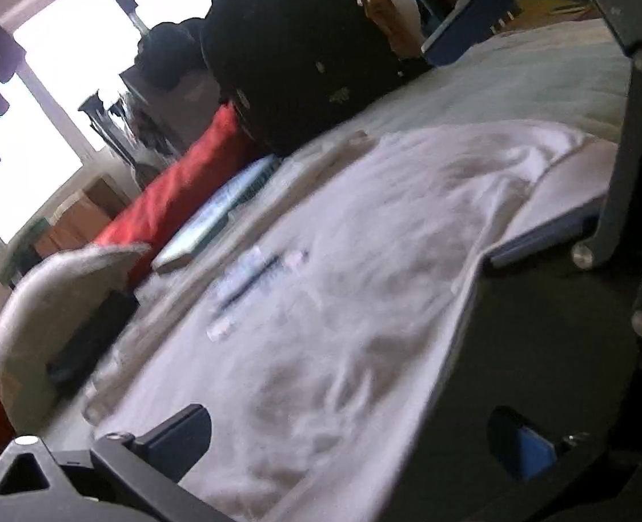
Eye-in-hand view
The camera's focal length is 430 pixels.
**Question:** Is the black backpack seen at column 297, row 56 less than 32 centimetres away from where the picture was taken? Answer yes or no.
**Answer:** no

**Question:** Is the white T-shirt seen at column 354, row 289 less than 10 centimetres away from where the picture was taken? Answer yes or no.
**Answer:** no

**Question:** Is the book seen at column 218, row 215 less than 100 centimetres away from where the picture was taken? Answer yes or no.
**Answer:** yes

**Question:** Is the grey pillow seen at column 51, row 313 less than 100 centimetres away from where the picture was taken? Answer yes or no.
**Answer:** yes

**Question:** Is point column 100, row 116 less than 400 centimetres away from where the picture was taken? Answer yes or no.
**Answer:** yes

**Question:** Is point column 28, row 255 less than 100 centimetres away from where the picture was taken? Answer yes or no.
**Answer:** no

